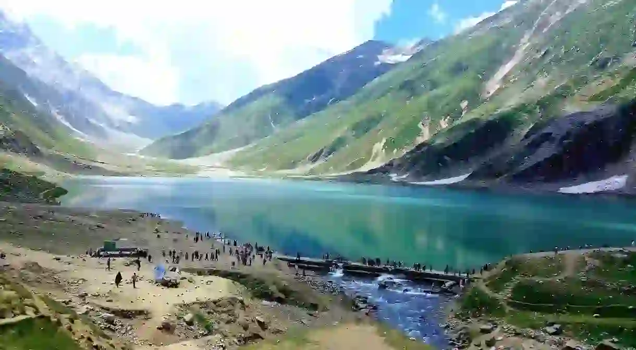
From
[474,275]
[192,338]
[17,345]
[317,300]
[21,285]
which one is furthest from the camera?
[474,275]

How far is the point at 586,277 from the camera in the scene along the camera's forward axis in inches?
1806

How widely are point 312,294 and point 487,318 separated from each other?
16.4m

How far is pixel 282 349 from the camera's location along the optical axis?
33.8 meters

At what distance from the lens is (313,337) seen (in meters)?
38.0

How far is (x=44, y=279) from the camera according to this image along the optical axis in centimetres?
3819

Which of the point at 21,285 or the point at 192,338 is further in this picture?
the point at 192,338

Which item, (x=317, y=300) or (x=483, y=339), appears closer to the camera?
(x=483, y=339)

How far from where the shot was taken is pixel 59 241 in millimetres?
66062

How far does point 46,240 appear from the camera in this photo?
65438mm

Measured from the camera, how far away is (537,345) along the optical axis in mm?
36406

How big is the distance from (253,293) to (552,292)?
2670 cm

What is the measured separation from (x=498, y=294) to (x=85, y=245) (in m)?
50.8

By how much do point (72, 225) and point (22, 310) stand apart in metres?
61.8

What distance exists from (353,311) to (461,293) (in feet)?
41.8

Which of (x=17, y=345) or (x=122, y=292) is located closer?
(x=17, y=345)

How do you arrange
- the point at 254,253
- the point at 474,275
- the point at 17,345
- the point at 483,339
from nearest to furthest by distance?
1. the point at 17,345
2. the point at 483,339
3. the point at 474,275
4. the point at 254,253

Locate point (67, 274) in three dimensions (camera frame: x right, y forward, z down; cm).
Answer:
(-2013, 4112, 796)

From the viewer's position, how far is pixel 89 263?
4938 cm

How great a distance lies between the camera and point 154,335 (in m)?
30.4

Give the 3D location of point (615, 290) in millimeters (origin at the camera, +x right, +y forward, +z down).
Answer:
(25249, 43438, 9781)

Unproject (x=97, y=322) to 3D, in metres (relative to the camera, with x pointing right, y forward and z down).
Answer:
(-12.87, 29.91, 8.59)

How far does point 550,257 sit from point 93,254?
1966 inches
